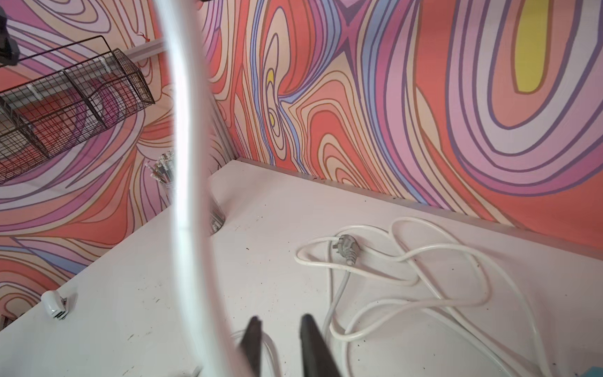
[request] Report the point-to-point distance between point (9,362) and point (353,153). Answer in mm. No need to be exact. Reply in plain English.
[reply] Estimated: 780 millimeters.
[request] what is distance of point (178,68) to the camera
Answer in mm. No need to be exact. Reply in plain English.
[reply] Approximately 66 millimeters.
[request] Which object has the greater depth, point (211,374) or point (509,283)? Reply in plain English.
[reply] Point (509,283) is more distant.
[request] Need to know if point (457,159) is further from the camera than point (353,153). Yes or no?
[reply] no
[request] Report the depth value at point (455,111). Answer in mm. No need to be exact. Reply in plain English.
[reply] Close to 373 millimeters.
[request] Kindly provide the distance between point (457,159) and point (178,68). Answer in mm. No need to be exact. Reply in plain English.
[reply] That's roughly 443 millimeters.
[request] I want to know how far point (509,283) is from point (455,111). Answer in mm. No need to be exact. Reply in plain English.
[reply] Best guess: 226 millimeters.
